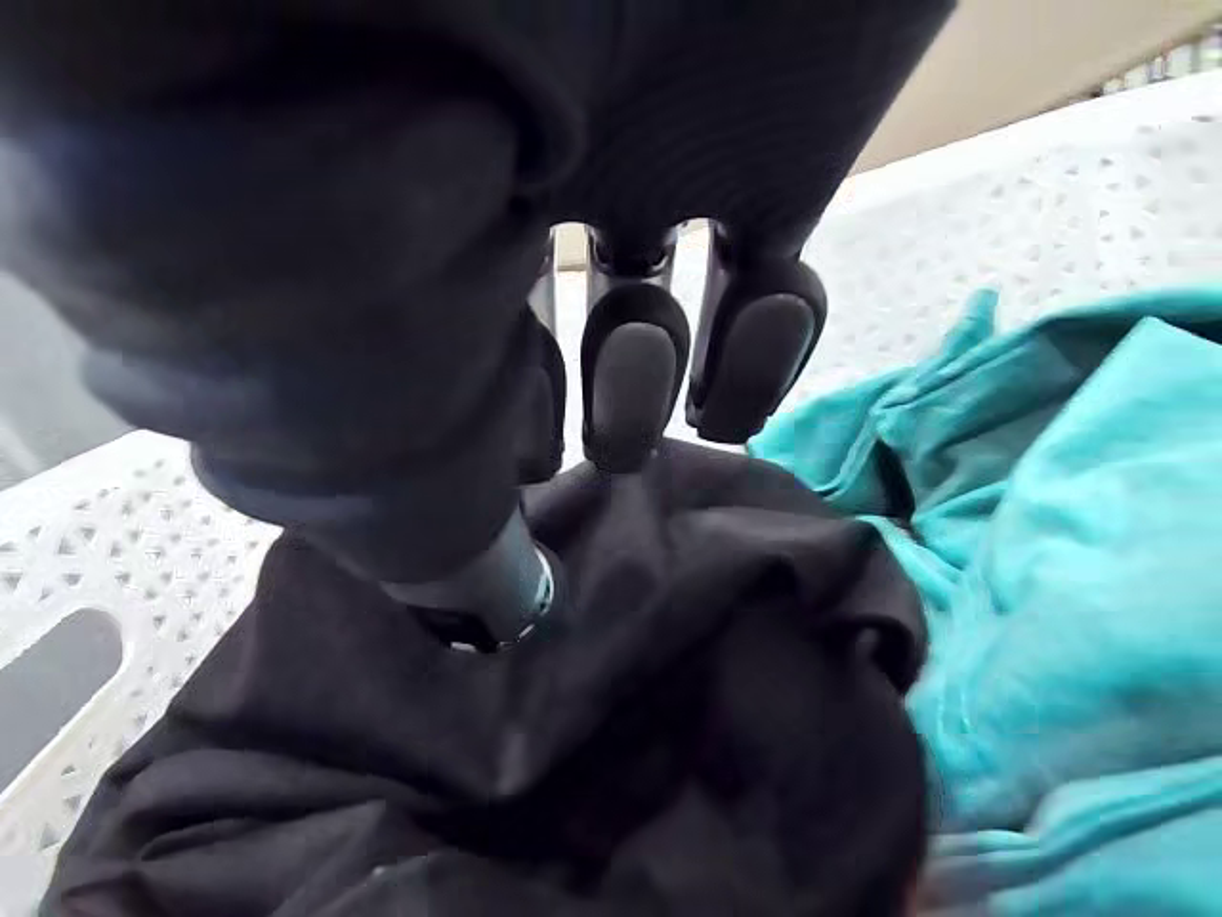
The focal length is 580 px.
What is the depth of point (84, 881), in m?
0.105
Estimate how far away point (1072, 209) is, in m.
0.172
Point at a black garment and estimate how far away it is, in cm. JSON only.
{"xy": [260, 803], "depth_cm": 10.4}
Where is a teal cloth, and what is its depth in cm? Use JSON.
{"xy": [1117, 591], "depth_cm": 9.0}
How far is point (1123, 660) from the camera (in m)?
0.085
